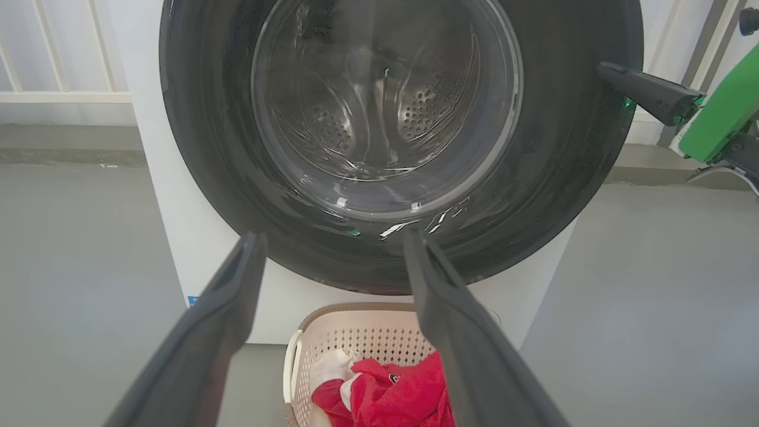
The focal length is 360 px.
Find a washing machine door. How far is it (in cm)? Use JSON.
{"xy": [217, 71], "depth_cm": 39.9}
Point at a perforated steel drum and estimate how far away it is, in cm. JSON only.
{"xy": [379, 109], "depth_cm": 47.6}
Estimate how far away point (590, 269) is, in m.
0.909
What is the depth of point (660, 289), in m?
0.845
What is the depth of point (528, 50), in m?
0.376
